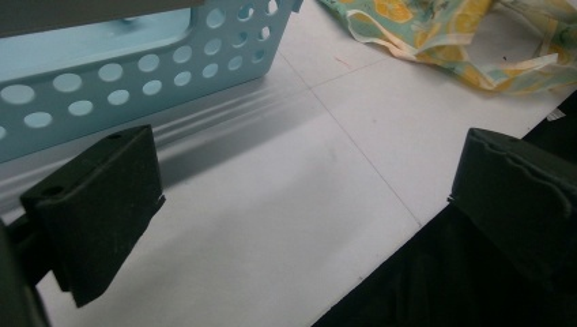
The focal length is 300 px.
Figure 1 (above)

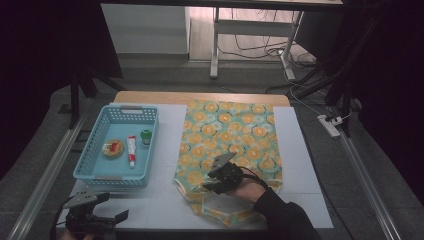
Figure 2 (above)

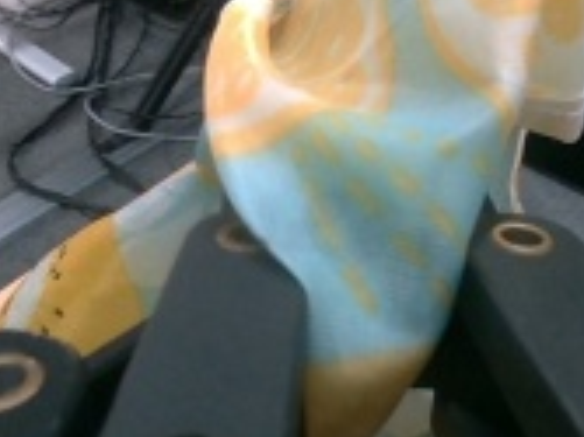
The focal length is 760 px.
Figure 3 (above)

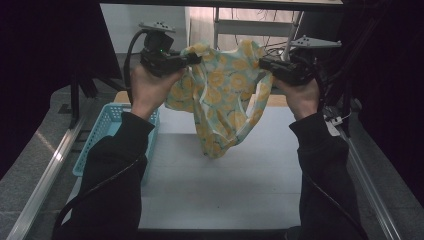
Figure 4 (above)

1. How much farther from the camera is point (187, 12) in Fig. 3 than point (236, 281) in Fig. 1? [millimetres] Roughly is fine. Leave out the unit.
1943
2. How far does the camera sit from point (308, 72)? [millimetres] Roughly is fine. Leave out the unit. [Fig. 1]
203
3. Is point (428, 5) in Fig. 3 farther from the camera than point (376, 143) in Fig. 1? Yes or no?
no
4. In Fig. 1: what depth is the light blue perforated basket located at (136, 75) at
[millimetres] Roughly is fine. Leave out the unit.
128
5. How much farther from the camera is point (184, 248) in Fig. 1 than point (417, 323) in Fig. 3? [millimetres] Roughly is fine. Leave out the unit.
46
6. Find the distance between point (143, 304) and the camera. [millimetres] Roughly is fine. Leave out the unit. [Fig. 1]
114
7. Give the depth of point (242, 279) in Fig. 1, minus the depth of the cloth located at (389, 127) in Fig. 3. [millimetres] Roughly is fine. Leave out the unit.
43
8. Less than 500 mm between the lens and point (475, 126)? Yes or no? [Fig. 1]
yes
